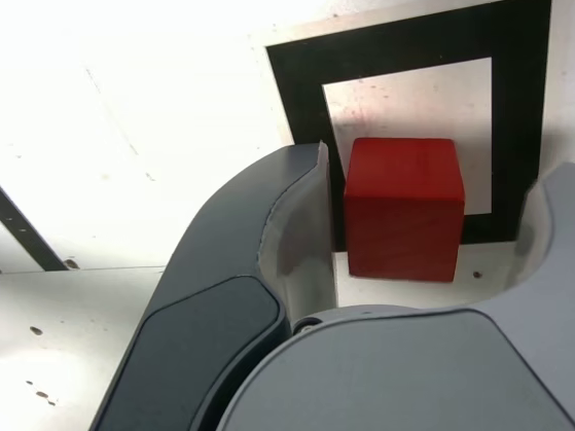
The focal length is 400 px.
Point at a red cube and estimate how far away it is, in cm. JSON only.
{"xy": [404, 196], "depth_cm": 13.3}
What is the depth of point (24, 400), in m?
0.386
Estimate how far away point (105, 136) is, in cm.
18.6
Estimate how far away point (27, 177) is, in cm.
20.9
